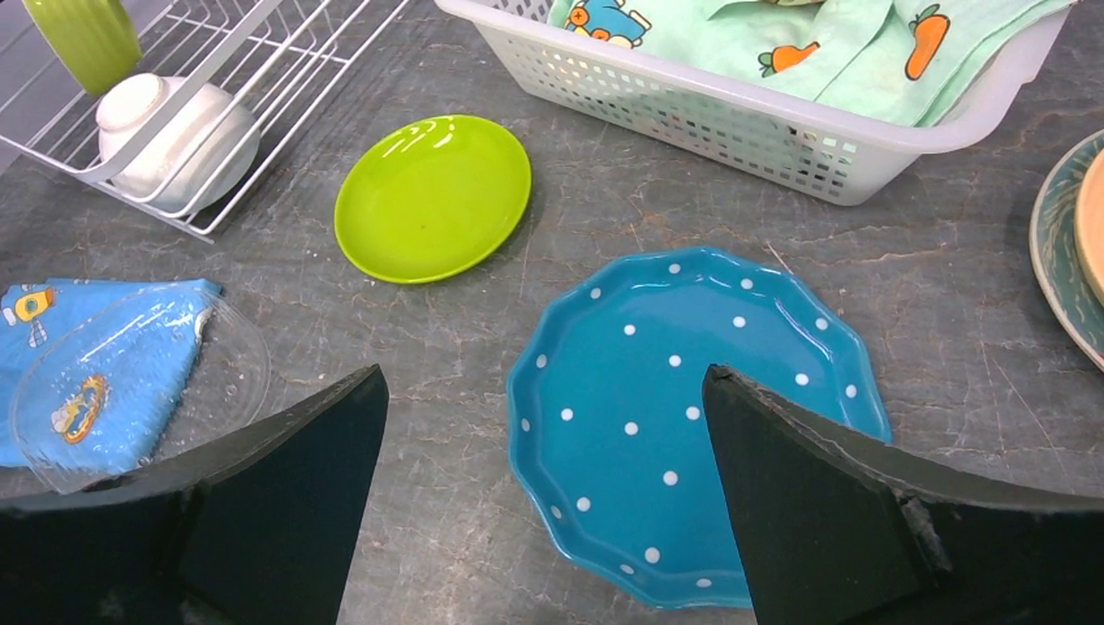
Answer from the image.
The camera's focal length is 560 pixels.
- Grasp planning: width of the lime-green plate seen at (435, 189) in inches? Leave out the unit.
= 5.9
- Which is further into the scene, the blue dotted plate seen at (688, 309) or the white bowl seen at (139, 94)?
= white bowl
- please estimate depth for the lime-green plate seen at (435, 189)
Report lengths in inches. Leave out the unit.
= 16.8
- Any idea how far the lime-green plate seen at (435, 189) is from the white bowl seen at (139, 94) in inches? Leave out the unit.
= 8.8
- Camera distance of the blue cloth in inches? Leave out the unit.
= 15.5
